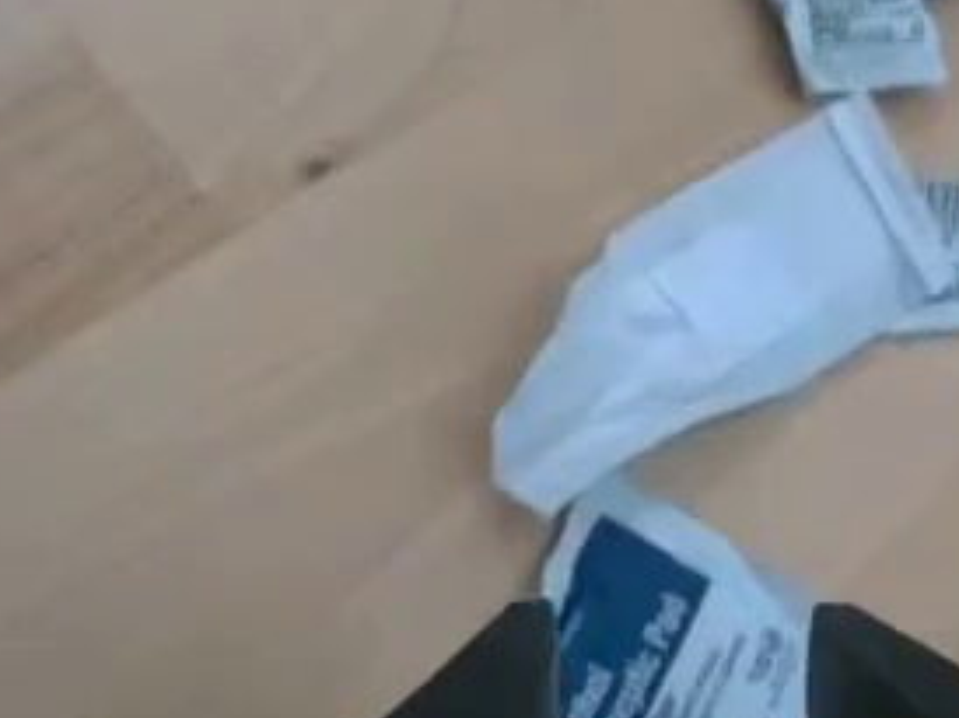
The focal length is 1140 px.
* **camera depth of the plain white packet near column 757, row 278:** 17.7 centimeters.
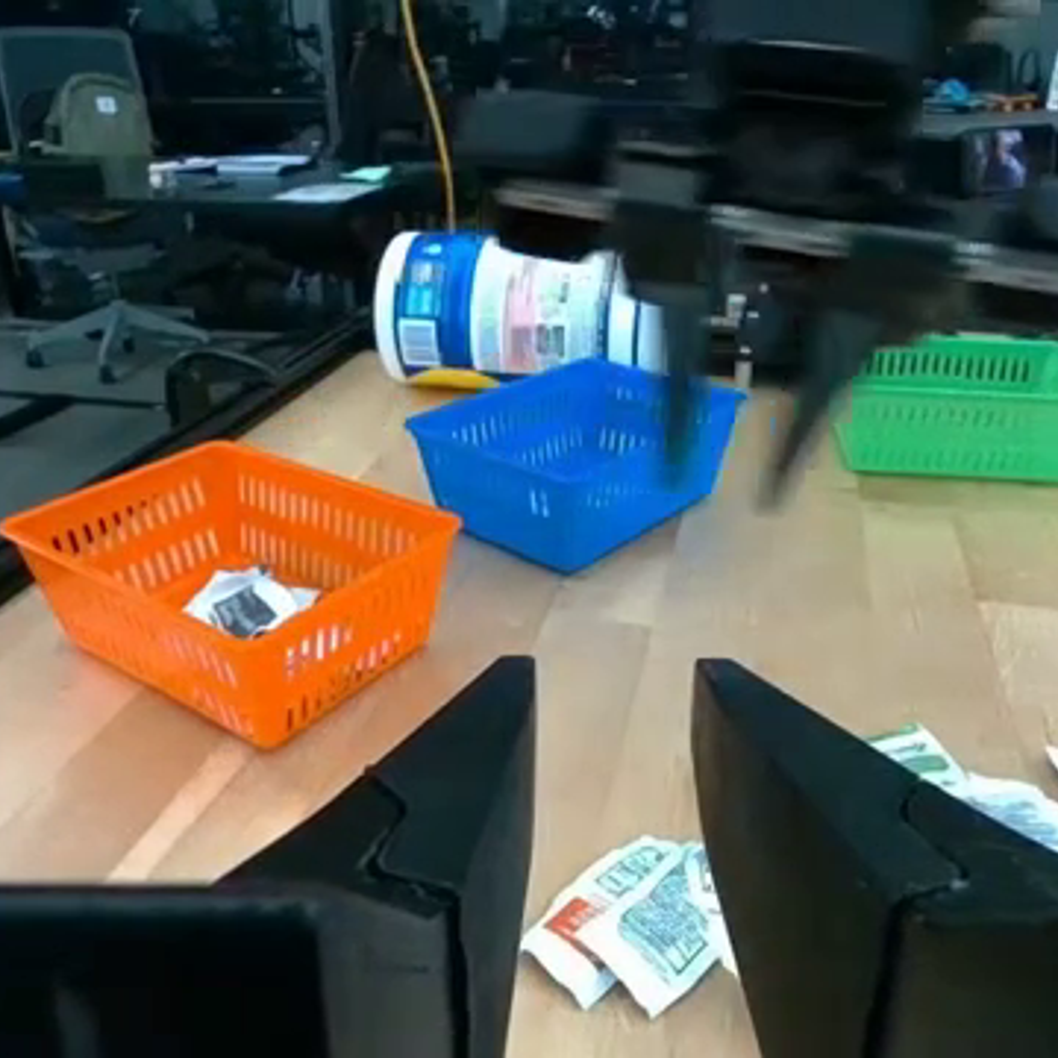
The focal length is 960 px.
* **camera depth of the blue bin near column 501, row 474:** 44.0 centimeters.
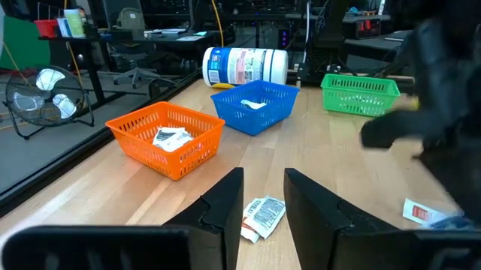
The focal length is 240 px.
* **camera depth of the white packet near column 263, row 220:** 26.7 centimeters.
